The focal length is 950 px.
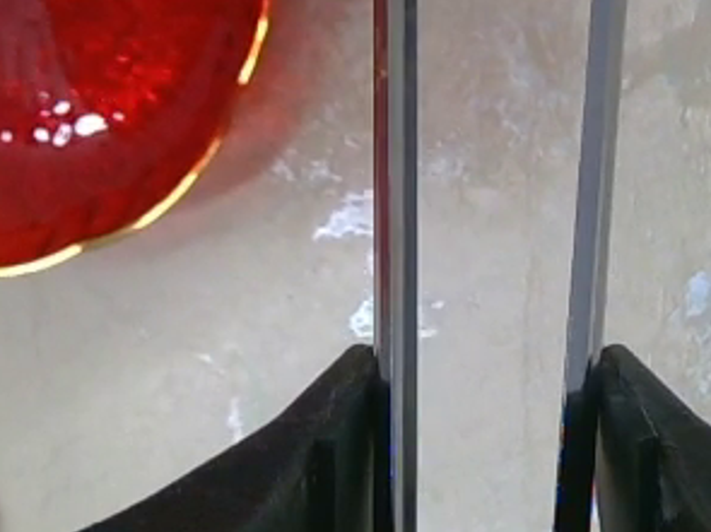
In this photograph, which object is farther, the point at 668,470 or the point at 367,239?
the point at 367,239

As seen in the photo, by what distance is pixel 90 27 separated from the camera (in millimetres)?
376

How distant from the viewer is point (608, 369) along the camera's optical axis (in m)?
0.130

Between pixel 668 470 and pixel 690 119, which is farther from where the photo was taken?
pixel 690 119

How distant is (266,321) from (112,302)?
67 mm

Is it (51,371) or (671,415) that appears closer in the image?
(671,415)

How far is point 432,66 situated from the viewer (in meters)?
0.336

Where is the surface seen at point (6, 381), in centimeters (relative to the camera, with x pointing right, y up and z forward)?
(-14.6, -4.9, 42.3)

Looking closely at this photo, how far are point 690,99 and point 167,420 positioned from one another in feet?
0.789

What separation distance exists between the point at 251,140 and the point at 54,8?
0.303 feet

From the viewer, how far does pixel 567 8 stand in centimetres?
31.6

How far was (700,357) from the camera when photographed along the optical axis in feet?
1.049

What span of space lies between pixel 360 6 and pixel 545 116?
78 millimetres

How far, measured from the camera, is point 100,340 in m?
0.404

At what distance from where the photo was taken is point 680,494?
8.4cm

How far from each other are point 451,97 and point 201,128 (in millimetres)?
92

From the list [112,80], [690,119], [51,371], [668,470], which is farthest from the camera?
[51,371]

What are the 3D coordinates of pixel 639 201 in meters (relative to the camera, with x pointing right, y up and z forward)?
(0.098, 0.023, 0.318)

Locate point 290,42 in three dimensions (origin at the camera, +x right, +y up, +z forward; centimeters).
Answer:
(-2.3, 8.2, 35.3)

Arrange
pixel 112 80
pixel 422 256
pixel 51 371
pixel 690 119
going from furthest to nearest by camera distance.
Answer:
1. pixel 51 371
2. pixel 112 80
3. pixel 422 256
4. pixel 690 119

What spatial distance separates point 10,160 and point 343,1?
0.493ft

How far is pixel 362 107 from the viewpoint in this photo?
1.139 feet

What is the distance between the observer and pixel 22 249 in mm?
369
